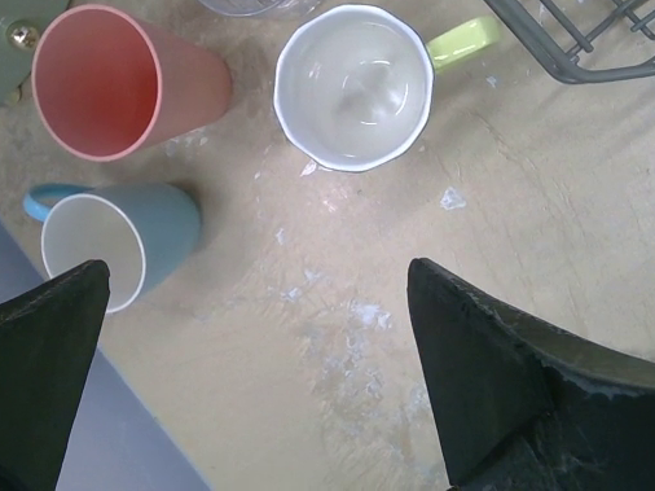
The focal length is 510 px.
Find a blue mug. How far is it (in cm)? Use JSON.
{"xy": [139, 228], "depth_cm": 32.2}
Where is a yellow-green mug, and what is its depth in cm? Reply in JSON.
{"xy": [354, 70], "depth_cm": 36.2}
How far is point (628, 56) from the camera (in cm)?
31.3
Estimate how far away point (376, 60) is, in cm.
35.7
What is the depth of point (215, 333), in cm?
43.6
